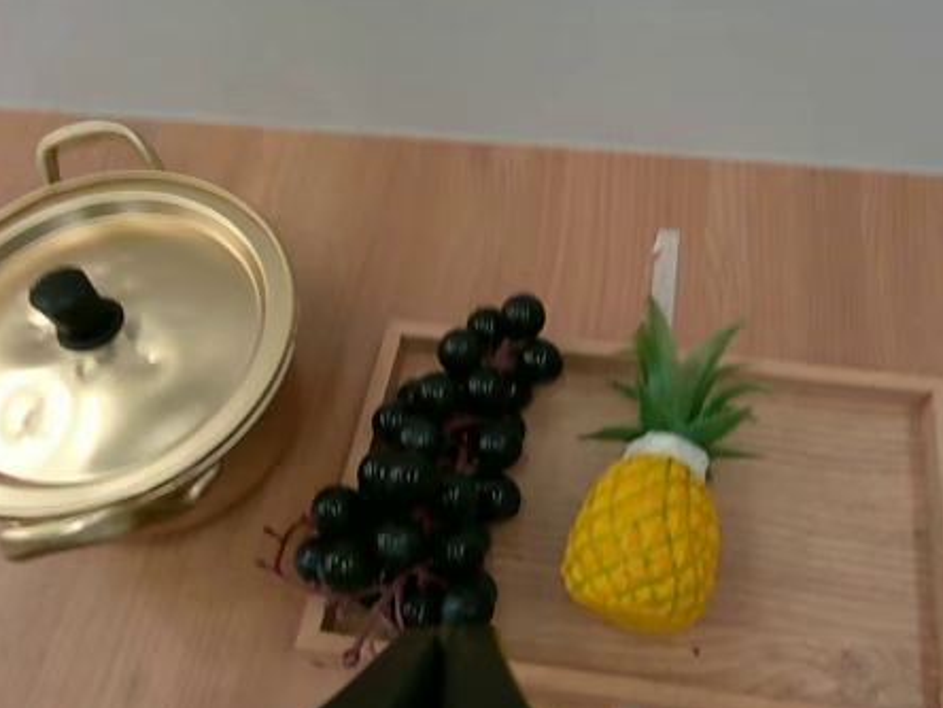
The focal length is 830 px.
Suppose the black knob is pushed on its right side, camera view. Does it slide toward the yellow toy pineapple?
no

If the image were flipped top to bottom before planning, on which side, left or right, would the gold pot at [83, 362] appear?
left

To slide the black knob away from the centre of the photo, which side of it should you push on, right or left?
right

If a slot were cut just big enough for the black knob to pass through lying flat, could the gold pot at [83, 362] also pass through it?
no

